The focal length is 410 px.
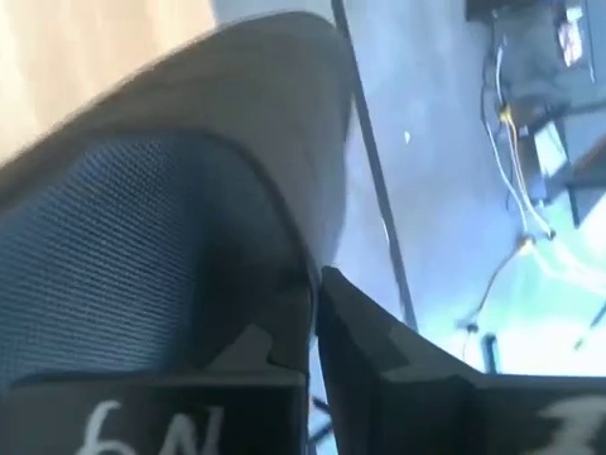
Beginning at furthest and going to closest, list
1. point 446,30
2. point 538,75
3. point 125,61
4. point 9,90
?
point 538,75, point 446,30, point 125,61, point 9,90

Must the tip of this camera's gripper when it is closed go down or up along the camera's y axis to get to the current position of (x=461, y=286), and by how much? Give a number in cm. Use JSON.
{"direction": "down", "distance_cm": 30.3}

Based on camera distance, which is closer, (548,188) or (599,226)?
(548,188)

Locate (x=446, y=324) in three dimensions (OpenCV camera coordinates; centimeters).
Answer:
(74.9, 51.1, 225.4)

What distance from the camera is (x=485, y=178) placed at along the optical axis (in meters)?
2.512

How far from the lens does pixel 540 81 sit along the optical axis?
260.3 cm

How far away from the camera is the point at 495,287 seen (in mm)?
2563

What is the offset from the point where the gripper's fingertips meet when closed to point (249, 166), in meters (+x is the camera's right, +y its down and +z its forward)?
(-0.014, -0.035, 0.000)

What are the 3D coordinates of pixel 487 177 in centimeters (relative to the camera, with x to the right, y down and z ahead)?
(108.0, -29.4, 253.2)

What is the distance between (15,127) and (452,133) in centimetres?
227.9

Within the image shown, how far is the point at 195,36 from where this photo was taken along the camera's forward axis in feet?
1.440

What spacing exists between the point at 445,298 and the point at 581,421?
234.9 centimetres

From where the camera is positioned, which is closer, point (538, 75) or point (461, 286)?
point (461, 286)

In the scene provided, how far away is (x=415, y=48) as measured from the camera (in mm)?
2128

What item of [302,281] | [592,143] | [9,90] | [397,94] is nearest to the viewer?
[302,281]

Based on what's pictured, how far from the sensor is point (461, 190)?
2351 millimetres

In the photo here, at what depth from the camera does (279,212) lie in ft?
0.372

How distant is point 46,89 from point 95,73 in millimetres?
48

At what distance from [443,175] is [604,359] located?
8.448 feet

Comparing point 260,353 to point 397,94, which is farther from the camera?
point 397,94

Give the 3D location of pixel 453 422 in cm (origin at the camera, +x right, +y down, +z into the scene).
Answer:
(1.5, 1.9, 4.2)

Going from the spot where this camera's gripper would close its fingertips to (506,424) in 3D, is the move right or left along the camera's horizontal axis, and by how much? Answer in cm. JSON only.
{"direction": "right", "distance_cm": 1.8}

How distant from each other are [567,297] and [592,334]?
570 millimetres

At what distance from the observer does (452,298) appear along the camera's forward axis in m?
2.288

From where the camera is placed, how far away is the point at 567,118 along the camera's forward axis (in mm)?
2877

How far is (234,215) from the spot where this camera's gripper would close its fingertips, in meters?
0.030

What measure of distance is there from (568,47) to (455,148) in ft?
3.107
